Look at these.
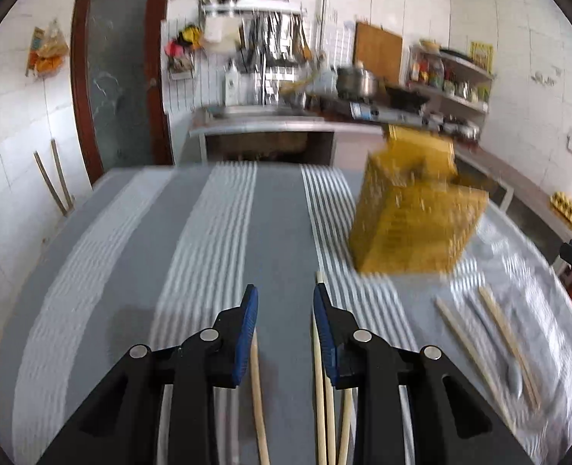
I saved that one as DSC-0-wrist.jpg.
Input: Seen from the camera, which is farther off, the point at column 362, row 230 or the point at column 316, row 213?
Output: point at column 316, row 213
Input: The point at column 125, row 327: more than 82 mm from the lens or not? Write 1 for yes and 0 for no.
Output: 1
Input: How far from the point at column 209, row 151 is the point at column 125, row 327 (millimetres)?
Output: 933
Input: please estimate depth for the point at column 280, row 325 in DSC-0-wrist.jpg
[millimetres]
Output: 220
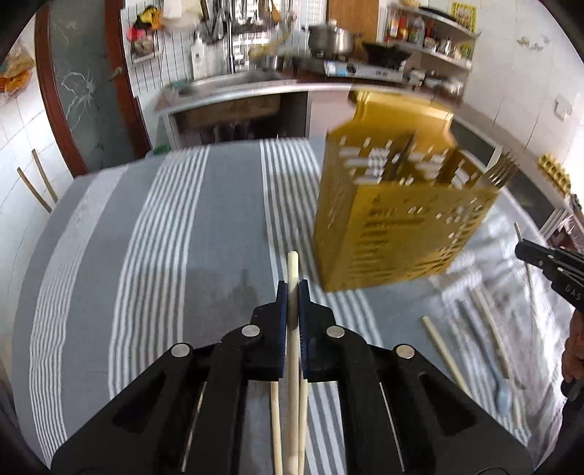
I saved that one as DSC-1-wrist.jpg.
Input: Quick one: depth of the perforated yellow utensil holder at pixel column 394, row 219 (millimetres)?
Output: 141
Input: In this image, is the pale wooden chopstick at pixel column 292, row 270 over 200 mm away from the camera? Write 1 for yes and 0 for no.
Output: 0
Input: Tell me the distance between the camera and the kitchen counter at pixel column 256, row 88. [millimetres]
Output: 707
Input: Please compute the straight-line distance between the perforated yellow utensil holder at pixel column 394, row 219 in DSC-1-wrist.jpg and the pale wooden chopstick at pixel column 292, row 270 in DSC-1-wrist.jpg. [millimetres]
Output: 77
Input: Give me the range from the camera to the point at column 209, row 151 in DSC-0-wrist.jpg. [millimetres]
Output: 981
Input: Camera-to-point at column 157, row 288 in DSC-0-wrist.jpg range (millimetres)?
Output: 234
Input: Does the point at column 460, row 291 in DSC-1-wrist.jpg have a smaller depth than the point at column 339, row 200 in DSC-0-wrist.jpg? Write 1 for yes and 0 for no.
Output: 1
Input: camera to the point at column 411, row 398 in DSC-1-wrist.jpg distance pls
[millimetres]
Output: 44
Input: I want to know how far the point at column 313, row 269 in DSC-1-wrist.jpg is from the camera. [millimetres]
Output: 230
